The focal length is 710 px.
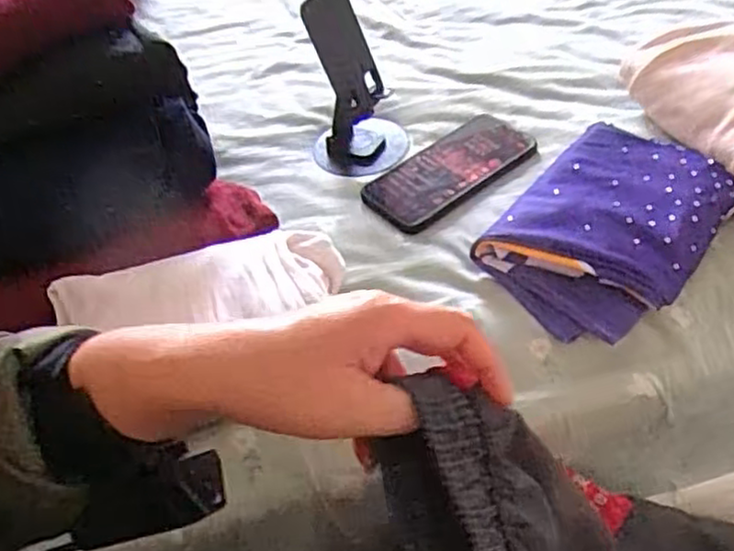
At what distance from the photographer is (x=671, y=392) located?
504mm

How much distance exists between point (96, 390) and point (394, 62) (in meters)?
0.597

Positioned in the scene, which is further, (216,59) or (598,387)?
(216,59)

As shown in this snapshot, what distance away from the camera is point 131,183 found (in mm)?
597

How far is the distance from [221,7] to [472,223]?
0.572 meters

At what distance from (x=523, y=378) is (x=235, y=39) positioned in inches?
24.57

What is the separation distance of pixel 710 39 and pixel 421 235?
0.335 metres

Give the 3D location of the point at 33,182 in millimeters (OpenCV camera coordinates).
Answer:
(-256, -72, 581)

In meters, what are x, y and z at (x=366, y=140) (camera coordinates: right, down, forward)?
(0.000, -0.134, 0.713)

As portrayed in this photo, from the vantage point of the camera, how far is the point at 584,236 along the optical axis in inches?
21.18

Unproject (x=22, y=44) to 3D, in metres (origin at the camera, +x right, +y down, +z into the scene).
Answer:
(-0.258, -0.175, 0.567)

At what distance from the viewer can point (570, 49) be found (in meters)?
0.795

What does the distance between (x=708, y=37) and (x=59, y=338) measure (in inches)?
24.05

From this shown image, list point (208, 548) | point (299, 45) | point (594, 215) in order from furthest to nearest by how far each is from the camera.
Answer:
point (299, 45) → point (594, 215) → point (208, 548)

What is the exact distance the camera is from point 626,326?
0.514 metres

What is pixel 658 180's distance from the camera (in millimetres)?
573

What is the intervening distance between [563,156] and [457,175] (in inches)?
3.81

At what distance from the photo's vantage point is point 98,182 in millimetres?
589

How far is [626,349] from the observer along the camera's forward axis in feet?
1.669

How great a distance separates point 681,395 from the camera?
508mm

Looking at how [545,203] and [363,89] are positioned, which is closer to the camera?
[545,203]

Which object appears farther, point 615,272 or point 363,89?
point 363,89

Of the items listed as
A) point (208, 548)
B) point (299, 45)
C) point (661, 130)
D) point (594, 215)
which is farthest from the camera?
point (299, 45)
